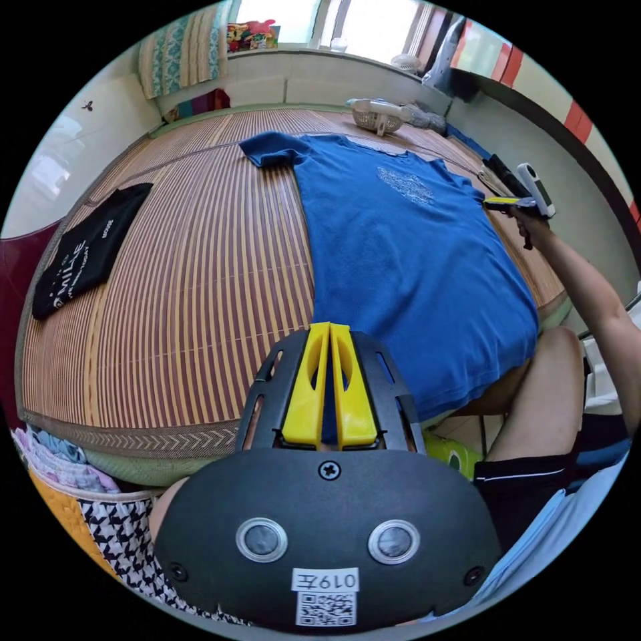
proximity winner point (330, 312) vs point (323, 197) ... point (330, 312)
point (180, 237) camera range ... 26.7 cm
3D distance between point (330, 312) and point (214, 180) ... 45.6 cm
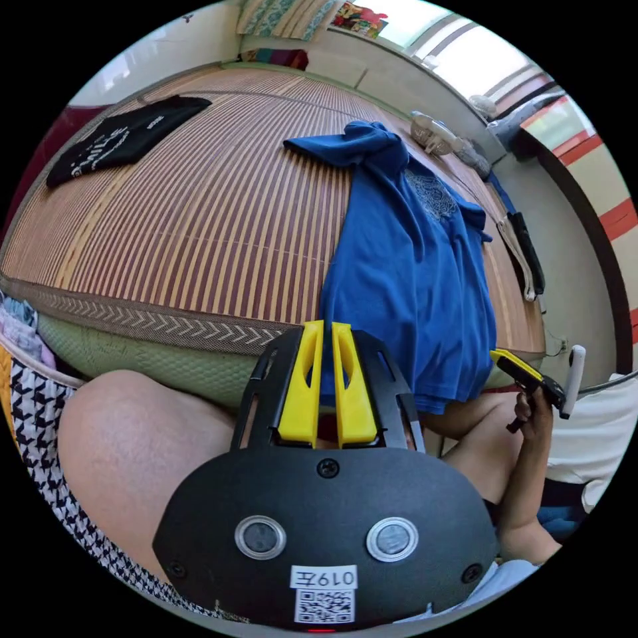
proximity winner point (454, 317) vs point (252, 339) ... point (252, 339)
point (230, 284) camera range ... 21.0 cm
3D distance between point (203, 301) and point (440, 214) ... 58.0 cm
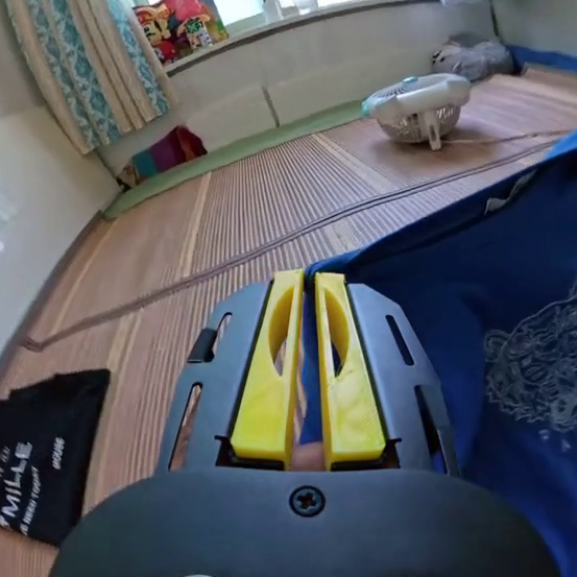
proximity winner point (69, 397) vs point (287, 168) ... point (69, 397)
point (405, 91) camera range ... 78.8 cm
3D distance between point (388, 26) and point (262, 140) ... 115.4 cm
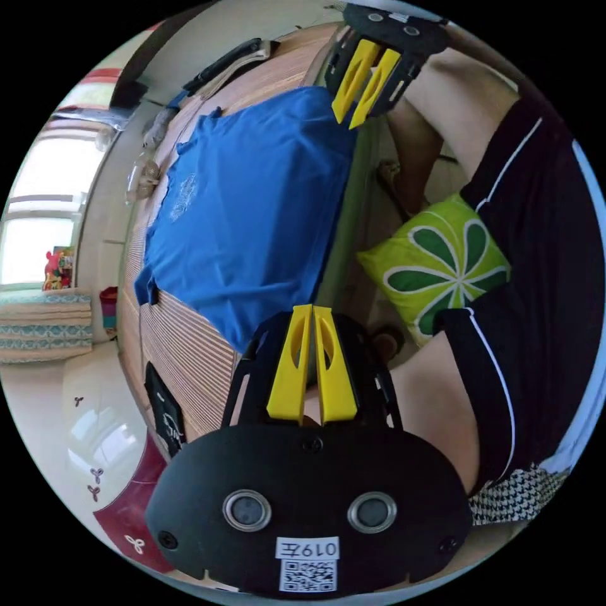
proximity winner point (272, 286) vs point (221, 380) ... point (272, 286)
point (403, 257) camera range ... 32.2 cm
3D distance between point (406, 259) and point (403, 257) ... 0.9 cm
